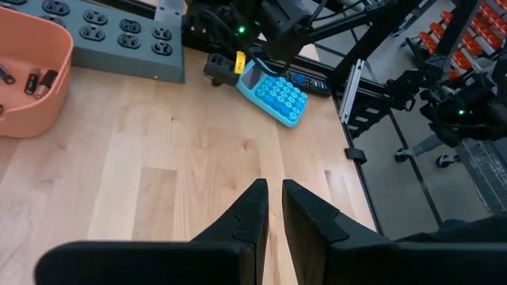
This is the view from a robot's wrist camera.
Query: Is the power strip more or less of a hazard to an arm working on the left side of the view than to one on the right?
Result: more
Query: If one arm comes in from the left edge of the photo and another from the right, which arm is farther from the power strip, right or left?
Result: right
